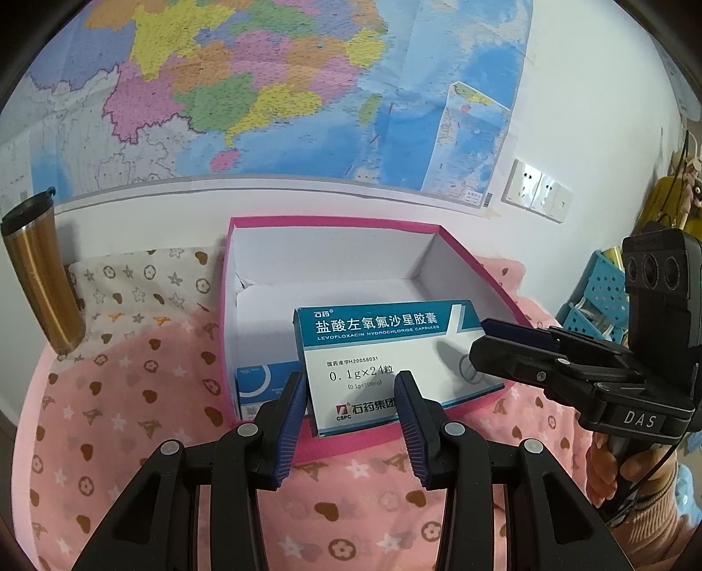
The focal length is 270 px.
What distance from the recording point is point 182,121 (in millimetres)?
209

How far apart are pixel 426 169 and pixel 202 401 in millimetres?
394

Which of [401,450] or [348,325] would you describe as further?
[401,450]

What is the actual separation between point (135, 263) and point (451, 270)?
42.9cm

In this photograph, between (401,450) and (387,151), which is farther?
(387,151)

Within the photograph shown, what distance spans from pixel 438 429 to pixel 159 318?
1.117 feet

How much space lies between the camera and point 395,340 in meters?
0.13

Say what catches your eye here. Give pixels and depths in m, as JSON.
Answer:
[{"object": "medicine carton", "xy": [386, 356], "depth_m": 0.124}, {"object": "pink box", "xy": [334, 224], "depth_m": 0.319}]

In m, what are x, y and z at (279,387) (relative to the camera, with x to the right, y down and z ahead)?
(-0.062, 0.069, 0.219)

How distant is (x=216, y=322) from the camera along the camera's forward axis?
294mm

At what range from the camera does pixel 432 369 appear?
12.8cm

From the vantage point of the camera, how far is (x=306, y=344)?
119 mm

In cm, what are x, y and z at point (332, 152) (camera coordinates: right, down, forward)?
(-2.4, -18.9, 29.5)

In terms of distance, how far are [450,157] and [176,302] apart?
0.42m

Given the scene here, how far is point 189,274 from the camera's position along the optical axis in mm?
299

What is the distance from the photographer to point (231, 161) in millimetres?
264

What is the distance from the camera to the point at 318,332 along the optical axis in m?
0.12

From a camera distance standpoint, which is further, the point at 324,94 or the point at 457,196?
the point at 457,196
